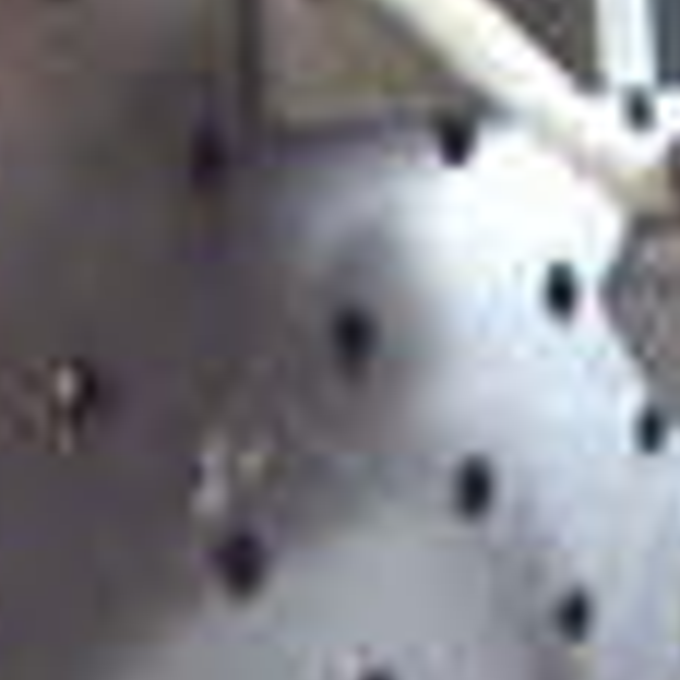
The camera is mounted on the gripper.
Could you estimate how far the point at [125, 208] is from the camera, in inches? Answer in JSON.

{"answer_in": 5.2}

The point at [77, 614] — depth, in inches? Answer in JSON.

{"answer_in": 5.1}

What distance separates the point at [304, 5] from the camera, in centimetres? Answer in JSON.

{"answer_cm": 13.8}

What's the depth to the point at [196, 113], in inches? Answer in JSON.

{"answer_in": 5.3}

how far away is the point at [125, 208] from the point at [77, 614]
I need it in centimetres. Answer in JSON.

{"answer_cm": 3.3}

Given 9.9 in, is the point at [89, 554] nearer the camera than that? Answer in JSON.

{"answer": true}

